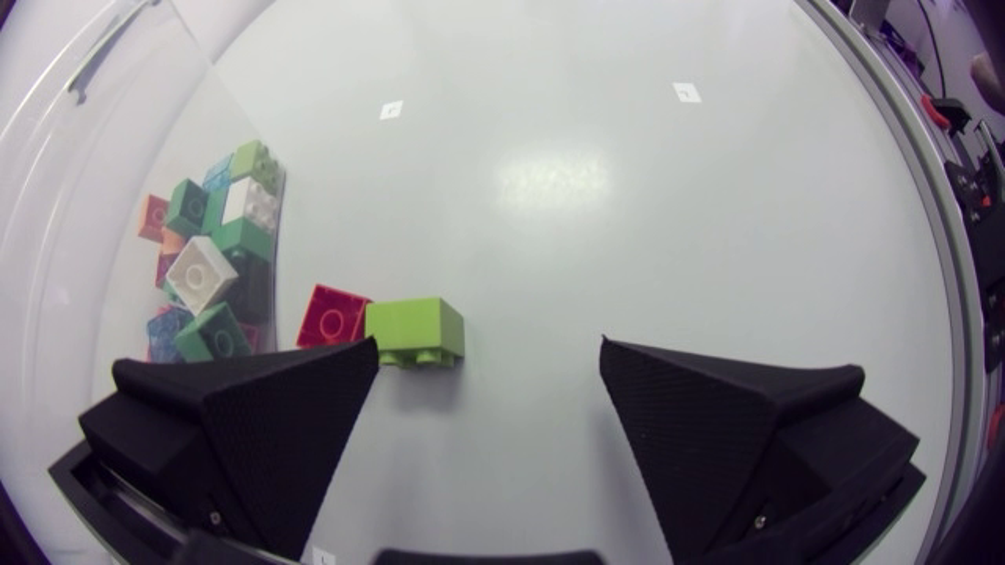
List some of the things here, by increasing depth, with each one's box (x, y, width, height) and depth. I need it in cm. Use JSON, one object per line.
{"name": "lime green toy block", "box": [364, 298, 101, 69], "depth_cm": 12.6}
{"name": "lime green toy block", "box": [165, 179, 42, 58], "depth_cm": 13.9}
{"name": "red toy block", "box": [297, 284, 74, 64], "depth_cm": 14.9}
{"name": "lime green toy block", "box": [201, 187, 28, 48], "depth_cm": 15.9}
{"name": "blue toy block", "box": [203, 154, 31, 41], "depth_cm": 16.0}
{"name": "dark green toy block", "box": [223, 250, 50, 75], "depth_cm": 16.3}
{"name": "lime green toy block", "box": [212, 218, 63, 46], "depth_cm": 16.5}
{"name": "white toy block", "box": [221, 177, 59, 57], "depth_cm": 18.3}
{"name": "lime green toy block", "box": [231, 140, 49, 55], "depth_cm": 18.9}

